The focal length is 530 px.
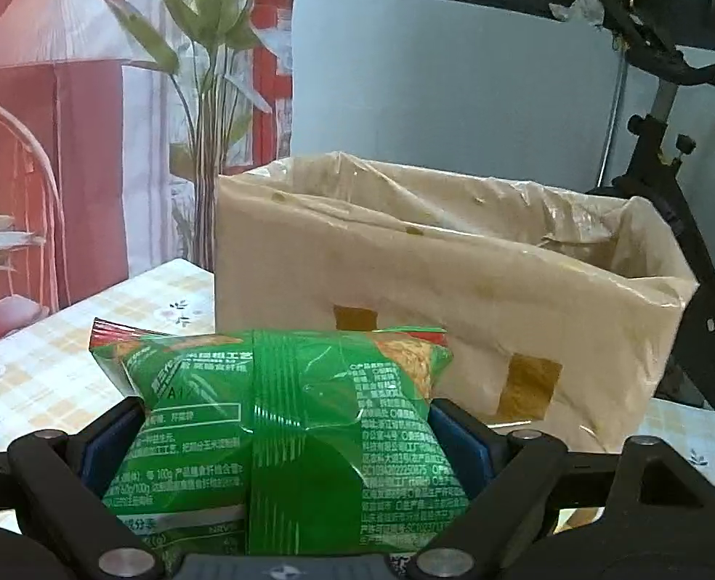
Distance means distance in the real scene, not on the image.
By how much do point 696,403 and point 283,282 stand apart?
138.8 centimetres

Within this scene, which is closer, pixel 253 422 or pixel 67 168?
pixel 253 422

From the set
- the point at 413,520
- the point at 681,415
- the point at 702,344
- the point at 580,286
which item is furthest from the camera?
the point at 702,344

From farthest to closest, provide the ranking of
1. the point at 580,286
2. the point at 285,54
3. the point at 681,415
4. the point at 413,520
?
the point at 285,54 → the point at 681,415 → the point at 580,286 → the point at 413,520

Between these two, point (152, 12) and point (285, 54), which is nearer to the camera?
point (152, 12)

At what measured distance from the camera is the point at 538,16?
1.460 metres

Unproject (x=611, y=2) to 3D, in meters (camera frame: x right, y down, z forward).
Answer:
(0.690, -0.732, 1.162)

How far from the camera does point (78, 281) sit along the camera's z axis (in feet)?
2.209

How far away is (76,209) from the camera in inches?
25.05

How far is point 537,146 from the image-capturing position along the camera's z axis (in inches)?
60.07

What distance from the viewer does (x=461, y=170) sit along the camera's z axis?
1.469 metres

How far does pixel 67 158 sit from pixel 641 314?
64.2 centimetres

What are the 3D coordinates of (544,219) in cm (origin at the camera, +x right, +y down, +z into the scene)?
(16.1, -5.8, 44.2)

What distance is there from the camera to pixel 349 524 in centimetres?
9.3

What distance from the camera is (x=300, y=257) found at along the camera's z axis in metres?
0.324

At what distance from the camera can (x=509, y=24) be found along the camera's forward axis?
4.460 ft

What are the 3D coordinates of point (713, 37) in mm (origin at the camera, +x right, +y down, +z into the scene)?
(1134, -752, 1277)

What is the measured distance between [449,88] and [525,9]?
422 mm

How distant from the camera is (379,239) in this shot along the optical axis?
0.295 m

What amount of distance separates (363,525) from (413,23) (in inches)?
54.49

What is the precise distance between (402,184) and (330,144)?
0.866 metres

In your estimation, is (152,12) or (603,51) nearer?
(152,12)

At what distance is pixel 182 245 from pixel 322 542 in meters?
0.802
